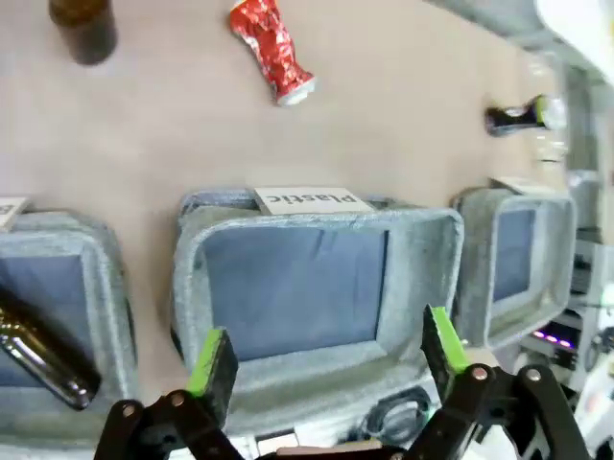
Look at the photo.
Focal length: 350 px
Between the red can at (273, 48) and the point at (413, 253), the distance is 286 millimetres.
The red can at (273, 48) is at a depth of 317 millimetres.
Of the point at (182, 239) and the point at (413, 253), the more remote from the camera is the point at (413, 253).
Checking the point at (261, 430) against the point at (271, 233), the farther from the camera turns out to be the point at (271, 233).
